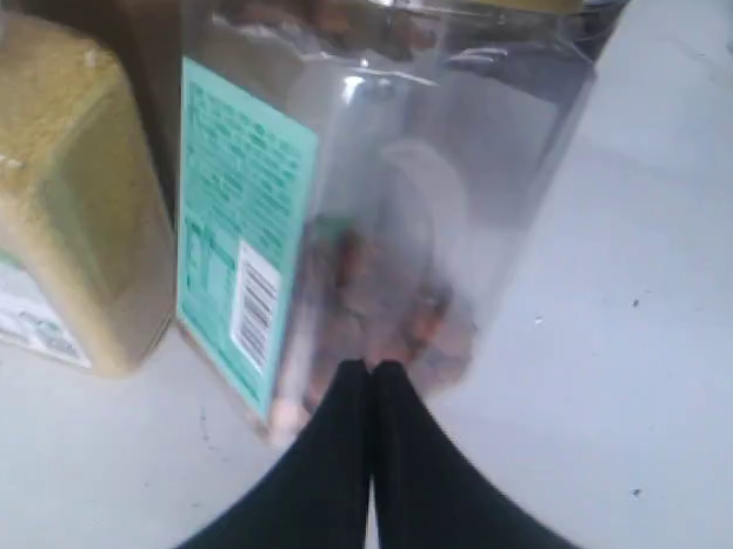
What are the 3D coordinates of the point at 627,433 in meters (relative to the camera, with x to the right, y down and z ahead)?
(0.109, 0.066, 0.248)

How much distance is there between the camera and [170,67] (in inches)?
8.33

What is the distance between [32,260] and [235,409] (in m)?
0.109

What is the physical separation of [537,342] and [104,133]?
0.652ft

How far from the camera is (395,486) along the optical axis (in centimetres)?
7.5

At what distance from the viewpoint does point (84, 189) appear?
16.1 cm

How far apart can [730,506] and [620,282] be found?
4.14 inches

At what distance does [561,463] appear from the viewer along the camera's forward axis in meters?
0.239

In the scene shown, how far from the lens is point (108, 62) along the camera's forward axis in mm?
158

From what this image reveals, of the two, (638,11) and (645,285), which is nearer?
(645,285)

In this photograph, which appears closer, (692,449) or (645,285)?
(692,449)

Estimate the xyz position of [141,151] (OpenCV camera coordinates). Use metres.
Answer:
(-0.071, -0.039, 0.183)

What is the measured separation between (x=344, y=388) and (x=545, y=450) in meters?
0.167

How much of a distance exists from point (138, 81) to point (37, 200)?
74 mm

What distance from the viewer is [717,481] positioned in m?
0.240

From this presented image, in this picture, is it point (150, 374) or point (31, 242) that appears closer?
point (31, 242)

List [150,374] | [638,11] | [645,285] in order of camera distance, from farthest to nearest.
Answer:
[638,11], [645,285], [150,374]

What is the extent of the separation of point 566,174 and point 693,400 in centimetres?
13.6

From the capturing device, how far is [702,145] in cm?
35.1

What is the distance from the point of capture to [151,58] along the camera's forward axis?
20.1cm

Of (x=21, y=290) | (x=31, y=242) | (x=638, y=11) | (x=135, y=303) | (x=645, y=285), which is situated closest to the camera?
(x=31, y=242)

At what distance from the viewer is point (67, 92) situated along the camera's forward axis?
5.89 inches

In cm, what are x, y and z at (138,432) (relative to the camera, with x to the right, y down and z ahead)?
(-9.1, 6.2, 23.4)
